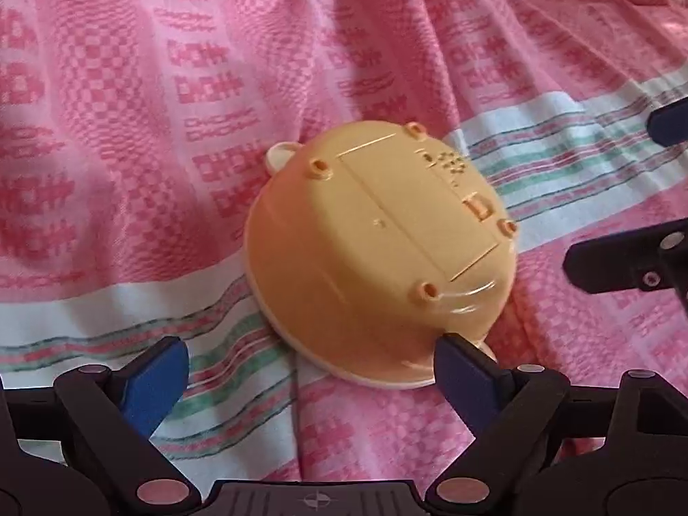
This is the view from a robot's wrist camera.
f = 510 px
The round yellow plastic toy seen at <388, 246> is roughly 94 millimeters across.
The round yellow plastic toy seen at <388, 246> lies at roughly 157 millimeters from the camera.
